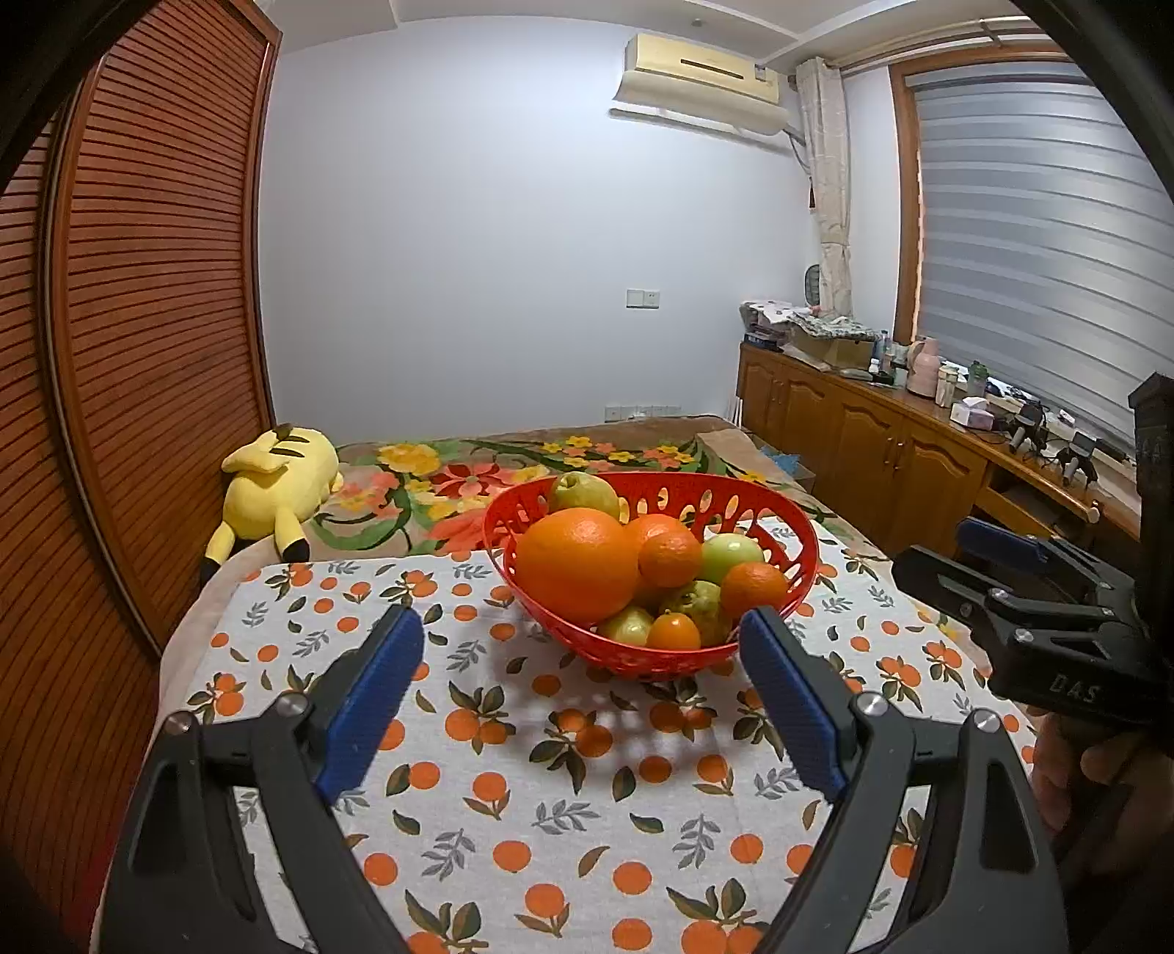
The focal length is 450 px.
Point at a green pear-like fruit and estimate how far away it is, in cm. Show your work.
Pixel: (577, 488)
Endpoints: (550, 490), (618, 497)
Span in the image = sqrt((618 - 550)**2 + (497 - 490)**2) = 68 px
True span ~ 5.5 cm
Depth = focal length * true span / span in the image = 450 * 5.5 / 68 = 36.4 cm
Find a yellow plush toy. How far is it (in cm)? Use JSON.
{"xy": [283, 475], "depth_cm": 82.8}
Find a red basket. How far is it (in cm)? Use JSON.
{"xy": [719, 501], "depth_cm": 40.8}
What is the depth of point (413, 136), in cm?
148.1
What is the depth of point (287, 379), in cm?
184.7
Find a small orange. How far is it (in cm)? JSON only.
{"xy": [674, 630], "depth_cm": 27.6}
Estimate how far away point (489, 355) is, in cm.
207.0
